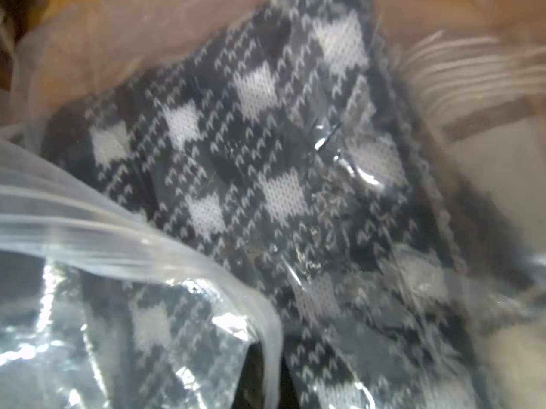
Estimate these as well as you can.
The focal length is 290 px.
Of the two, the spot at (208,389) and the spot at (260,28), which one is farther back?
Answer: The spot at (260,28).
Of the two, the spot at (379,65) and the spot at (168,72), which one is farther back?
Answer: The spot at (168,72).
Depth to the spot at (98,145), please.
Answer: 13.8 cm.
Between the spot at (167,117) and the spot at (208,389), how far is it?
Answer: 11.5 cm.
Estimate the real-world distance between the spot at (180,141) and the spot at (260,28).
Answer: 6.3 cm.
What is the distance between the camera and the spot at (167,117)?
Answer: 14.1 cm.
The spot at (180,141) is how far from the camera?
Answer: 13.8 cm.
